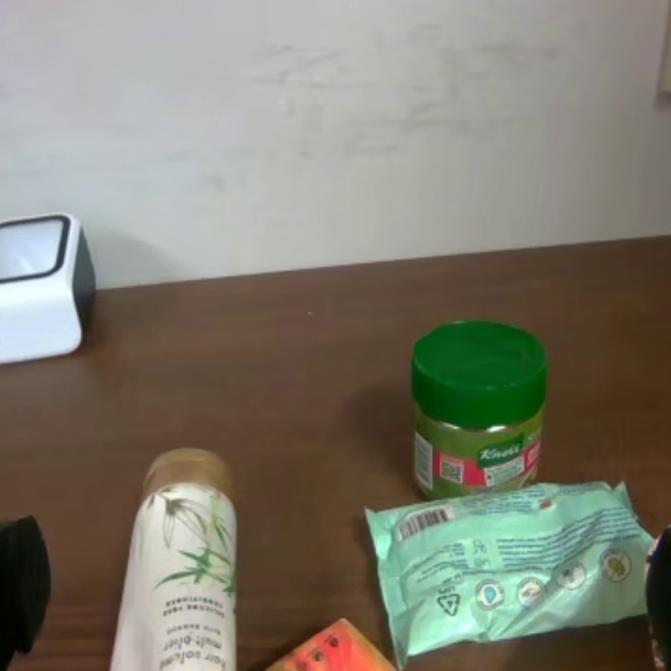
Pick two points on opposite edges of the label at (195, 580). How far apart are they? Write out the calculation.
True span ≈ 4.6 cm
Endpoints: (127, 579), (234, 581)
Span in pixels = √((234 - 127)² + (581 - 579)²) = 107 px
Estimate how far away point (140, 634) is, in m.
0.230
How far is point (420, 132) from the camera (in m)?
0.554
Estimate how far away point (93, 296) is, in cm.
59.0
